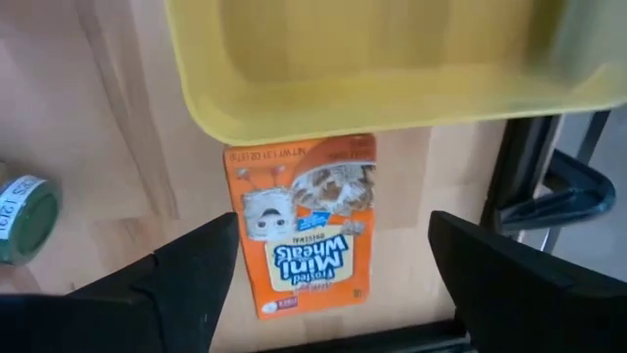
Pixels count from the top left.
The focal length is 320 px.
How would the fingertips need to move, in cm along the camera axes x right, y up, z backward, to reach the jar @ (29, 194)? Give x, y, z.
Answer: [-15.0, 0.9, -4.7]
